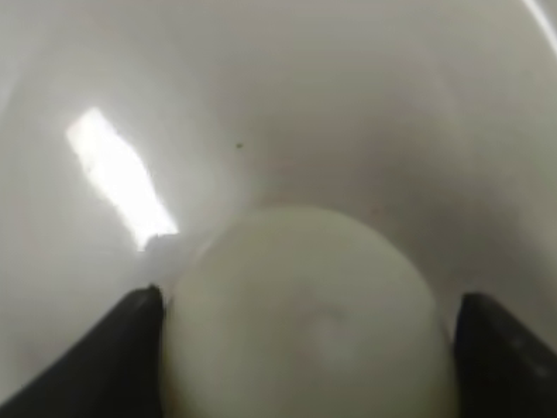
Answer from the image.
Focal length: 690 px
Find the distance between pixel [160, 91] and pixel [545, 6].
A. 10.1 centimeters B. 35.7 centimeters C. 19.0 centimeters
A. 10.1 centimeters
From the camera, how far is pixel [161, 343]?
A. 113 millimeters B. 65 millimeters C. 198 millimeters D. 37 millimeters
A. 113 millimeters
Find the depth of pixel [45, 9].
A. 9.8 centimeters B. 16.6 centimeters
B. 16.6 centimeters
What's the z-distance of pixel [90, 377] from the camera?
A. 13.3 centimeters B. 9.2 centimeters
B. 9.2 centimeters
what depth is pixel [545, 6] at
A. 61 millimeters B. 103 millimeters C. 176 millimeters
C. 176 millimeters
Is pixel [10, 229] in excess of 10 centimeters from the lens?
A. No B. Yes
B. Yes
